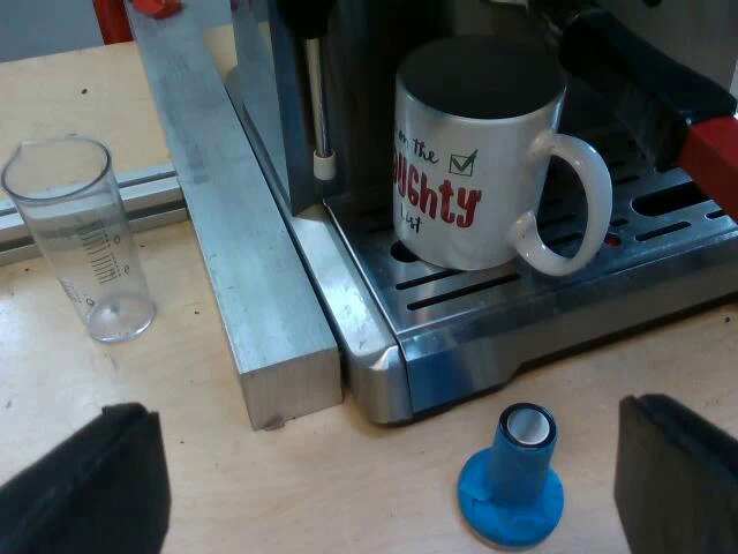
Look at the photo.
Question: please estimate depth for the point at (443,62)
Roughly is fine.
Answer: It's about 35 cm away.

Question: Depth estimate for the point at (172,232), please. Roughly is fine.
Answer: Looks like 49 cm.

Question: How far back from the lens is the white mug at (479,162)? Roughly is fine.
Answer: Close to 32 cm.

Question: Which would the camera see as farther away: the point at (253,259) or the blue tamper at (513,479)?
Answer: It's the point at (253,259).

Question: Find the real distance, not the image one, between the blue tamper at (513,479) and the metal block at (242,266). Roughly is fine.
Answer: About 19 cm.

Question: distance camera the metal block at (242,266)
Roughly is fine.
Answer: Somewhere near 39 cm.

